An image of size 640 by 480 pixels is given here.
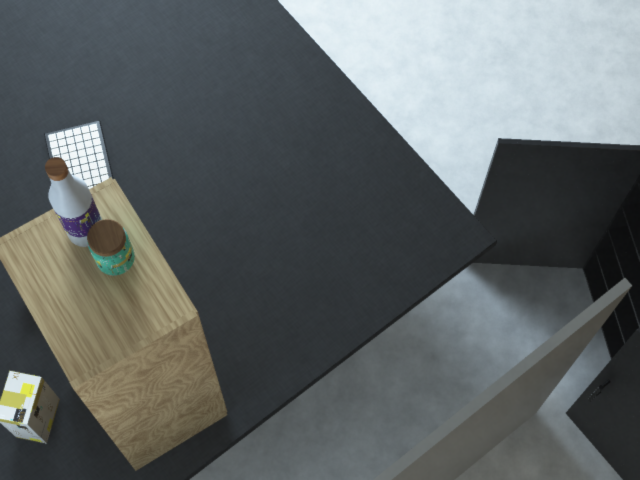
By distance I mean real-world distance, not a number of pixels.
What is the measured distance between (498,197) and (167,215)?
2.701 feet

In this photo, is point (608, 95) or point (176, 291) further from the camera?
point (608, 95)

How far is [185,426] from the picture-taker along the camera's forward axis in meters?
2.275

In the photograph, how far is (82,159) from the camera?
2.588 metres

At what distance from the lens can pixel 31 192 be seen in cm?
257.5

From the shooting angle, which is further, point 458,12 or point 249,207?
point 458,12

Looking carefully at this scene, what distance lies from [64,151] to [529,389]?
1157mm

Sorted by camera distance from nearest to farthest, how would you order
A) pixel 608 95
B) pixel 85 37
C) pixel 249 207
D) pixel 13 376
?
pixel 13 376 < pixel 249 207 < pixel 85 37 < pixel 608 95

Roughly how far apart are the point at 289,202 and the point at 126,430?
715 mm

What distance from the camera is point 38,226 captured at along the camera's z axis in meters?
1.834

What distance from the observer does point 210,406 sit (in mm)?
2257

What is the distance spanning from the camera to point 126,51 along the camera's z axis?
271.4cm

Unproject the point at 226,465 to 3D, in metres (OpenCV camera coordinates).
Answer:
(-0.246, 0.594, 3.017)

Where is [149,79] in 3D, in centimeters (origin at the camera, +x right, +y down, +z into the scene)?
(-40.0, -37.6, 268.6)

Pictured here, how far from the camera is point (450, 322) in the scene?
10.395 ft

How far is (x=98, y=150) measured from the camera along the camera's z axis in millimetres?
2597

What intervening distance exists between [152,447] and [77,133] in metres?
0.772
